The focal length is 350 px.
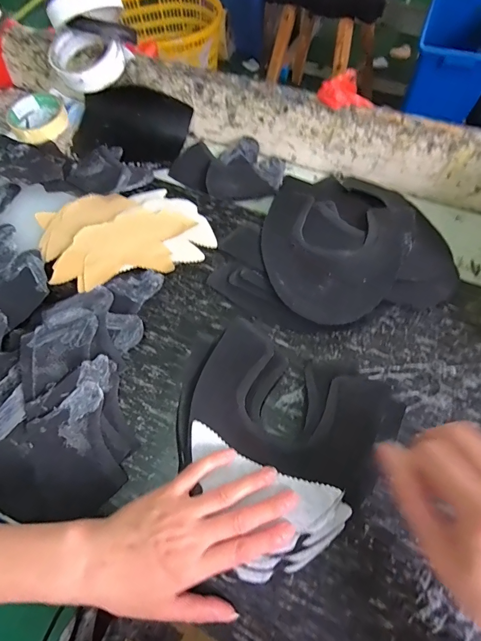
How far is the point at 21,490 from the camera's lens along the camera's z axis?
33.5cm

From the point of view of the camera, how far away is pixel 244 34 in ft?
5.753

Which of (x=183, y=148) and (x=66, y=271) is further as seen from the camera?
(x=183, y=148)

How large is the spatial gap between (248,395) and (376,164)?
0.345 m

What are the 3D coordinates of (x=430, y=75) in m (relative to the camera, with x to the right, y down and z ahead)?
(0.643, -0.830, 1.192)

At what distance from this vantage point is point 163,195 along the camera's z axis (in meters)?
0.457

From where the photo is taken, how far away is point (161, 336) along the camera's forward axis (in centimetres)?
38.4

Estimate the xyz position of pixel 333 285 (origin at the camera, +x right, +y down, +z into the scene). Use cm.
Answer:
(9.9, -3.7, 37.4)

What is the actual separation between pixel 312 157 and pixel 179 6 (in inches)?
64.45

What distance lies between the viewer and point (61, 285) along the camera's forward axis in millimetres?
409

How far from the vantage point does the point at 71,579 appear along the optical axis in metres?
0.254

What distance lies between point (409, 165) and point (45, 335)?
18.65 inches

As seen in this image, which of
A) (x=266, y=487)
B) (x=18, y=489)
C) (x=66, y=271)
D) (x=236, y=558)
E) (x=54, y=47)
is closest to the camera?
(x=236, y=558)

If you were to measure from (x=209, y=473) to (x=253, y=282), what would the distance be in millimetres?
201

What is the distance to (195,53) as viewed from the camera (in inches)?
62.56

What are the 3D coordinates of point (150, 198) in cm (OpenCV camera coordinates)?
(-11.5, -15.7, 45.2)

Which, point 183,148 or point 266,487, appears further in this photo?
point 183,148

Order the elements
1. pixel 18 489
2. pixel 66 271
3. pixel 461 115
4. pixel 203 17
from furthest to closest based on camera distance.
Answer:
pixel 203 17 → pixel 461 115 → pixel 66 271 → pixel 18 489

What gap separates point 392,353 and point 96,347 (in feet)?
1.015

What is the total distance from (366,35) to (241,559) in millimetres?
1850

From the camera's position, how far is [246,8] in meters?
1.683

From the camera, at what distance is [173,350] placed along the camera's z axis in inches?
14.83

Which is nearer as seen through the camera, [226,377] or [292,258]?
[226,377]
